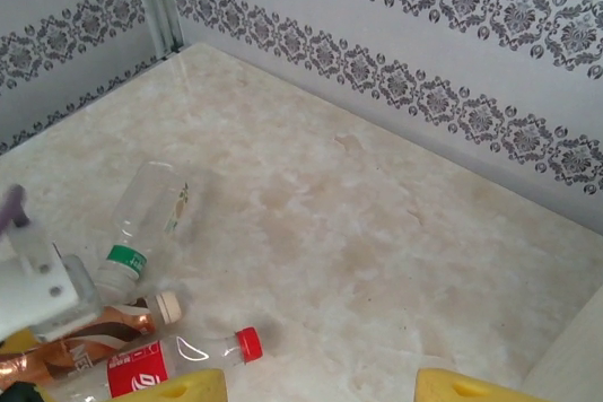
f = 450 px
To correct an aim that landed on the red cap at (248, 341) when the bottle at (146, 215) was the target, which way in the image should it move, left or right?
left
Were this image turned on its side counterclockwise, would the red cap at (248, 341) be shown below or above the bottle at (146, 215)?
above
